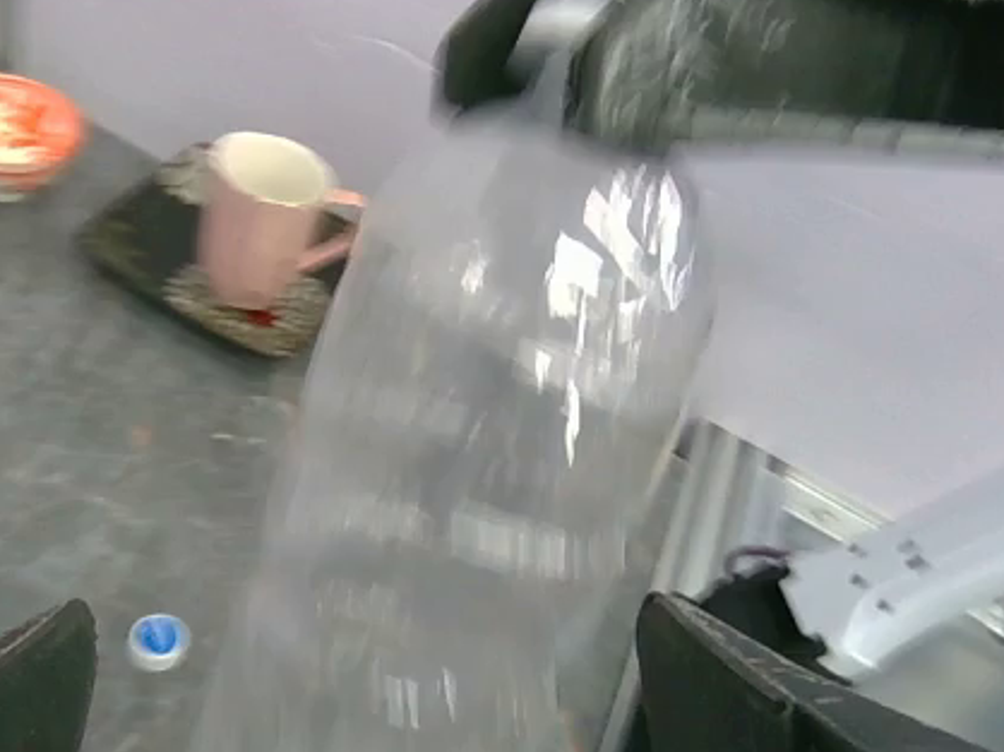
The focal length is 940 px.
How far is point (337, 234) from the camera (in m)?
0.75
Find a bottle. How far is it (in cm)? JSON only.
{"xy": [392, 671], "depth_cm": 14.9}
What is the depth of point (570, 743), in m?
0.60
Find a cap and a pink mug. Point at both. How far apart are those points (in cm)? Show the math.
Cap: pixel (157, 640), depth ≈ 54.3 cm
Pink mug: pixel (270, 191), depth ≈ 68.3 cm
Gap across the image ≈ 31.1 cm
Depth gap = 68.3 - 54.3 = 14.0 cm
Total distance = sqrt(gap across the image^2 + depth gap^2) = sqrt(31.1^2 + 14.0^2) = 34.1 cm
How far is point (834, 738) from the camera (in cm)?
9.0
